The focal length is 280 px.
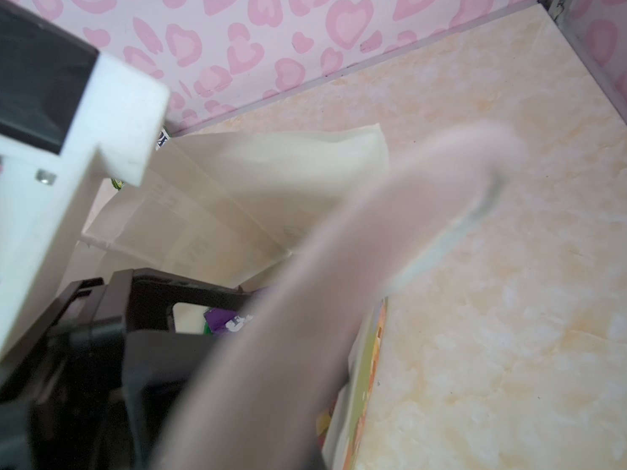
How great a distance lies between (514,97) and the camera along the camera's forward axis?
0.407 meters

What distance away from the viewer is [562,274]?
12.76 inches

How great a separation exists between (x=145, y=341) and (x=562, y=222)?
1.363 feet

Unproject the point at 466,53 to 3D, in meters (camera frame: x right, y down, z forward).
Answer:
(0.222, -0.252, 0.451)

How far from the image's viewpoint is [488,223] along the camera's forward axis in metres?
0.358

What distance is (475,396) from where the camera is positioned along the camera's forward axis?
30.2 centimetres

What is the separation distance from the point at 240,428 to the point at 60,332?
0.184 feet

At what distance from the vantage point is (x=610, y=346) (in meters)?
0.295

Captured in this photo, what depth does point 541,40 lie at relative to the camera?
0.428m

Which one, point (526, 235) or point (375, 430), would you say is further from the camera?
point (526, 235)

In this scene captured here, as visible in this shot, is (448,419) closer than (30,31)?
No

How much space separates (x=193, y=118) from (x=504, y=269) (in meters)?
0.572

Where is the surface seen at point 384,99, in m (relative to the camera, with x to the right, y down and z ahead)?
(0.107, -0.197, 0.457)

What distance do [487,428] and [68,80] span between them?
1.256ft

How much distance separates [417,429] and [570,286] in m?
0.206

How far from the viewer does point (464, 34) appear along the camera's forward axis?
18.25 inches

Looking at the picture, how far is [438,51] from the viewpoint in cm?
46.5

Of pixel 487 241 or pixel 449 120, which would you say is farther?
pixel 449 120

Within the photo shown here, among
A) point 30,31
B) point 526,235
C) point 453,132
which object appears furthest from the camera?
point 453,132

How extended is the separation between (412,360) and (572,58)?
41.7 cm

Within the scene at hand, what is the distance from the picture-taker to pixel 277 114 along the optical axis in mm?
503

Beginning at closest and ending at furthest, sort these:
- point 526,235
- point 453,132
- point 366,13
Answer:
point 526,235 → point 453,132 → point 366,13

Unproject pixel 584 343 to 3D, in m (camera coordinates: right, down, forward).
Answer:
(0.254, 0.097, 0.300)
